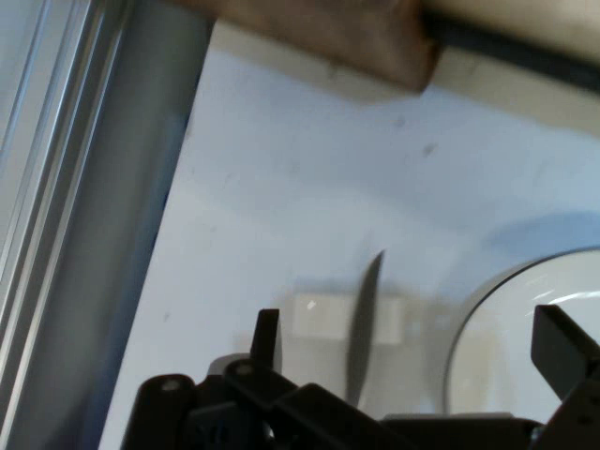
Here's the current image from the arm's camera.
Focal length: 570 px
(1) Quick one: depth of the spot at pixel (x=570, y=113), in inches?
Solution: approximately 14.3 inches
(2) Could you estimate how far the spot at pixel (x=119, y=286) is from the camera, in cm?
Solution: approximately 71.4 centimeters
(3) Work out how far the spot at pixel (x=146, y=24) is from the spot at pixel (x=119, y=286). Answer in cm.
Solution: approximately 32.1 centimeters
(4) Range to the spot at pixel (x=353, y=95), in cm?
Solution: approximately 40.7 centimeters
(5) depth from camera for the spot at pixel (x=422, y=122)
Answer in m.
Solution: approximately 0.390 meters
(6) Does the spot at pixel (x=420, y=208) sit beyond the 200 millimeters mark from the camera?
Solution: yes
